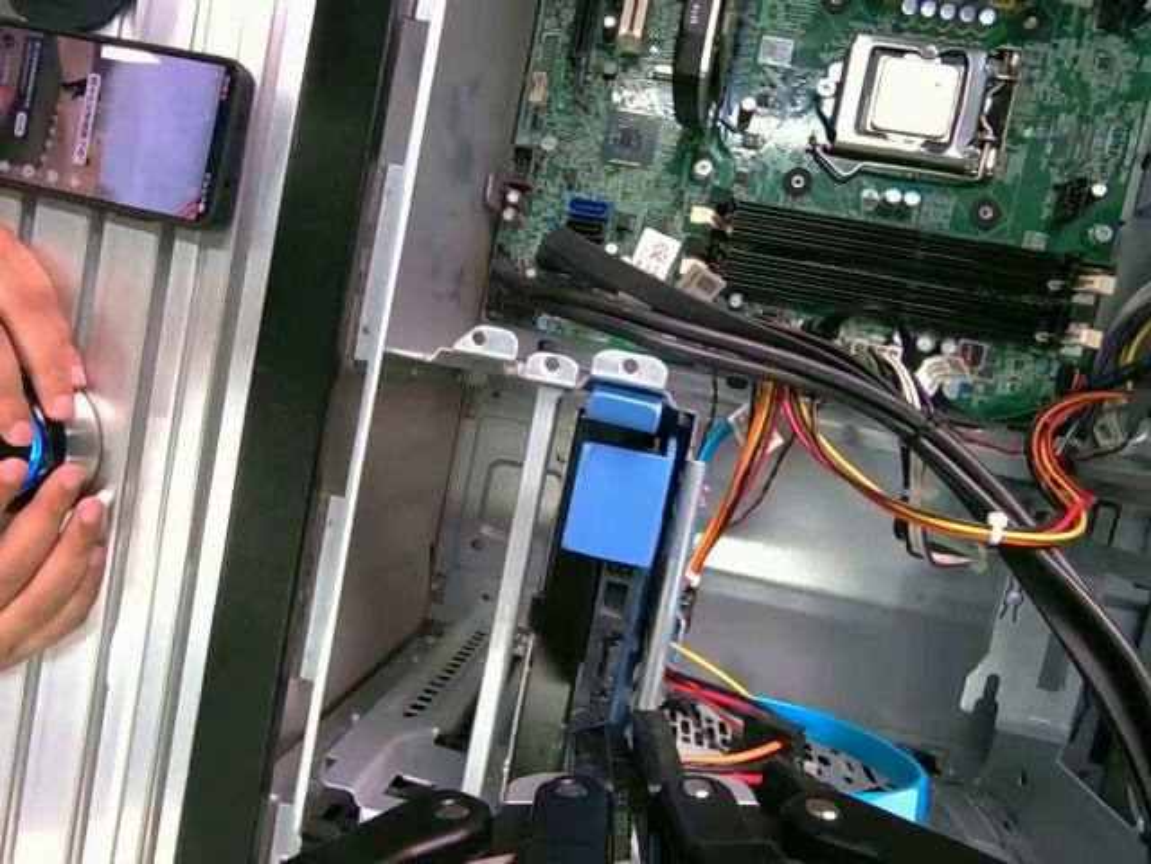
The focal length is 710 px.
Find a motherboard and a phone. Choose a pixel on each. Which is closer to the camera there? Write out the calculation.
Motherboard: at (801, 161), depth ≈ 29.5 cm
Phone: at (114, 125), depth ≈ 34.0 cm
Compare the depths: 29.5 < 34.0
Answer: motherboard
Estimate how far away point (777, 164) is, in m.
0.296
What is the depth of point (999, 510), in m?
0.217
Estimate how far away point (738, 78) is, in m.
0.296
